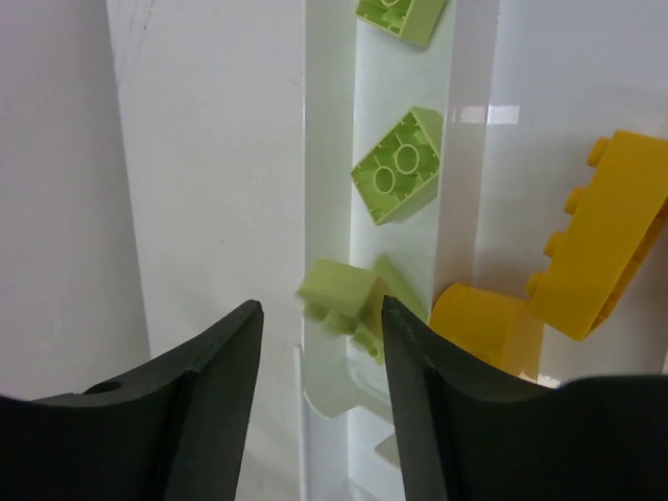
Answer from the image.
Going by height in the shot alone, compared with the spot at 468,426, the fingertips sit higher.
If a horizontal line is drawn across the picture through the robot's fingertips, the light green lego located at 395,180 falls above it.
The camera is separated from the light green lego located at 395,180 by 18.5 cm.
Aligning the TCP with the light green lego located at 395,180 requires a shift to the right.
